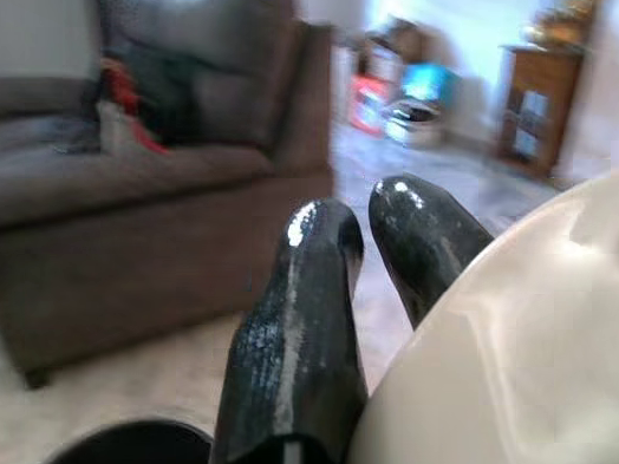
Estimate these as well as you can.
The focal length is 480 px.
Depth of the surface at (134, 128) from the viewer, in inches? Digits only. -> 41.4
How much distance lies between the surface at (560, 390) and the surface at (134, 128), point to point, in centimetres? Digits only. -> 109.5
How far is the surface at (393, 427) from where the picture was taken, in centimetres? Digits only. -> 8.7
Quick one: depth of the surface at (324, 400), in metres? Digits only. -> 0.098
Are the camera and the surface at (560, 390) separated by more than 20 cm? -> Nope
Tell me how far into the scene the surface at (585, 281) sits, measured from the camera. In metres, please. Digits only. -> 0.079
